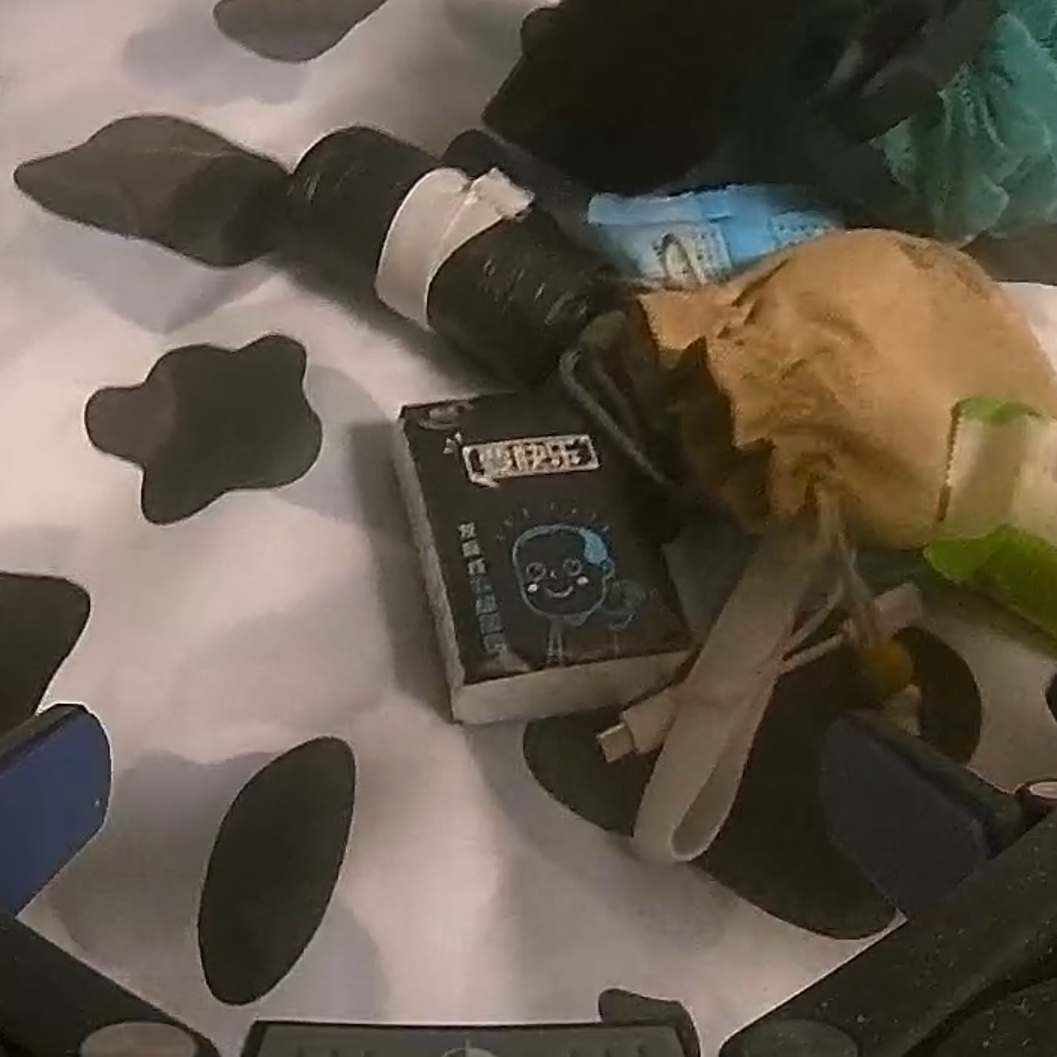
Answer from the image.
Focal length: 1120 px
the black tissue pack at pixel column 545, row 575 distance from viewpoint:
232 millimeters
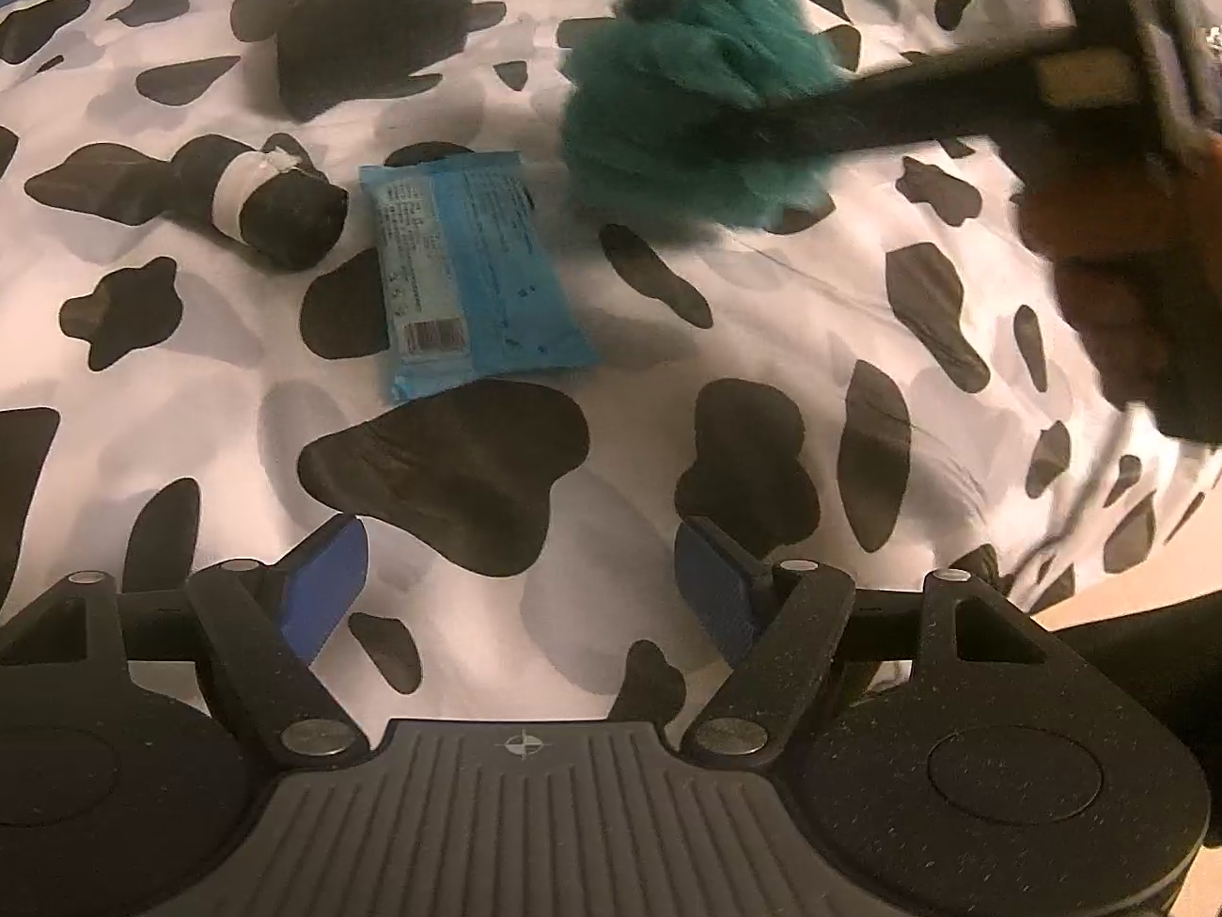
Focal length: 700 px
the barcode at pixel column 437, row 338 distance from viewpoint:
272 millimeters
